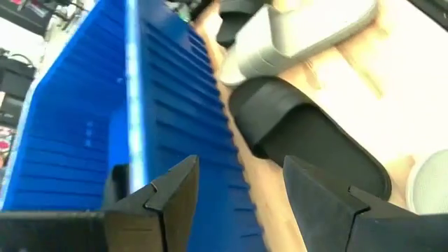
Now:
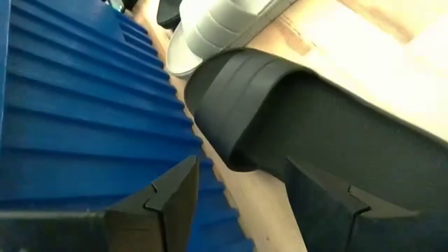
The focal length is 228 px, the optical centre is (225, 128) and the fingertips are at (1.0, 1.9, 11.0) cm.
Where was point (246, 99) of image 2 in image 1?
[271, 114]
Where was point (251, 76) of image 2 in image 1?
[277, 100]
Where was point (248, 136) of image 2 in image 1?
[267, 137]
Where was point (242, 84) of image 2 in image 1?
[270, 104]
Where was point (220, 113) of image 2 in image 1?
[252, 118]
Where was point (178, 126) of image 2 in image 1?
[217, 119]
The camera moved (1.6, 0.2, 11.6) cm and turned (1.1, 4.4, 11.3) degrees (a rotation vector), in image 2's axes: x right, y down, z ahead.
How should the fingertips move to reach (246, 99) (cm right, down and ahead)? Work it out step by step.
Match in image 1: (271, 114)
Lens distortion: small
Corrected for the turn = (271, 114) rotated by (-1.1, -4.4, -11.3) degrees = (250, 112)
Parallax in y = 112 - 99 = 13 px
Pixels from centre = 112 - 128 = -16 px
Depth = (focal length * move down - pixels from centre * move ahead) / parallax = (228 * 0.2 - (-16) * 11.6) / 13 = (45.6 - (-185.6)) / 13 = 231.2 / 13 = 17.8 cm
Right of the camera = (x - centre x) * depth / focal length = (246 - 225) * 17.8 / 228 = 1.6 cm
Down from the camera = (y - centre y) * depth / focal length = (99 - 128) * 17.8 / 228 = -2.3 cm
From the fingertips = (right, down, depth) - fingertips = (1.6, -2.3, 17.8) - (1.0, 1.9, 11.0) = (0.6, -4.2, 6.8) cm
Is that point where the fingertips would close? no
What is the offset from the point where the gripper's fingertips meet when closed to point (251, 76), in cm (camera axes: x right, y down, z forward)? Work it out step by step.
Match in image 1: (277, 100)
Lens distortion: small
Corrected for the turn = (277, 100) rotated by (-1.1, -4.4, -11.3) degrees = (253, 97)
Parallax in y = 97 - 76 = 21 px
Pixels from centre = 97 - 128 = -31 px
Depth = (focal length * move down - pixels from centre * move ahead) / parallax = (228 * 0.2 - (-31) * 11.6) / 21 = (45.6 - (-359.6)) / 21 = 405.2 / 21 = 19.3 cm
Right of the camera = (x - centre x) * depth / focal length = (251 - 225) * 19.3 / 228 = 2.2 cm
Down from the camera = (y - centre y) * depth / focal length = (76 - 128) * 19.3 / 228 = -4.4 cm
From the fingertips = (right, down, depth) - fingertips = (2.2, -4.4, 19.3) - (1.0, 1.9, 11.0) = (1.2, -6.3, 8.3) cm
Is that point where the fingertips would close? no
